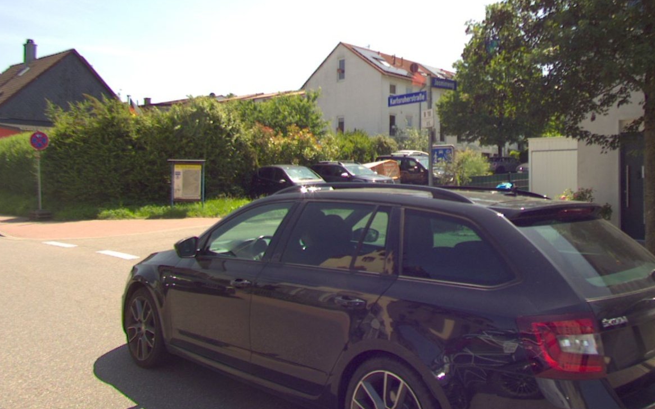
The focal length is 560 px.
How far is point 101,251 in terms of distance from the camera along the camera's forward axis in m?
12.1

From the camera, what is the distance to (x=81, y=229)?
17.1m

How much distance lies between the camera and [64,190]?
20826 millimetres

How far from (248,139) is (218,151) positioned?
5.13ft

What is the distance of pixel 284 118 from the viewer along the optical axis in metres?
30.5

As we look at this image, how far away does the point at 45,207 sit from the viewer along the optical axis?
21021mm

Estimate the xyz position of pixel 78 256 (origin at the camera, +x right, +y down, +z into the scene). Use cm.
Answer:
(-470, 94, 1147)

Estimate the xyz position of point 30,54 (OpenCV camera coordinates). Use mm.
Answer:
(-20408, -10260, 41100)

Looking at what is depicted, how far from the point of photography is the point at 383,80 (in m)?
49.6

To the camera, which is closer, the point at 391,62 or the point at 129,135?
the point at 129,135

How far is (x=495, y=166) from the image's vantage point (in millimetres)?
42354

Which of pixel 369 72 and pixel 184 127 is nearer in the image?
pixel 184 127

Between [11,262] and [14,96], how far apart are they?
95.1 feet

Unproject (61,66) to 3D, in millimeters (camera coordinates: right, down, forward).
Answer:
(-16749, -8614, 37404)

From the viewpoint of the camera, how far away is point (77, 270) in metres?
9.72

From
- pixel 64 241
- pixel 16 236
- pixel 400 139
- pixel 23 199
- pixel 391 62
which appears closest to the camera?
pixel 64 241

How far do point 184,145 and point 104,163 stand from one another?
266cm

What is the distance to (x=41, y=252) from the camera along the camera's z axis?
1218 centimetres

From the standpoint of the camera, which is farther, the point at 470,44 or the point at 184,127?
the point at 184,127

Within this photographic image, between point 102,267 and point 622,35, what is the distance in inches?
339

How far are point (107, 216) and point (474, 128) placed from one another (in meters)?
31.4

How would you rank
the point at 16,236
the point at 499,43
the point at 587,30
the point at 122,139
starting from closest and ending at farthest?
the point at 587,30 → the point at 499,43 → the point at 16,236 → the point at 122,139

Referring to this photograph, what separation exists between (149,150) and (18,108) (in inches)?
784
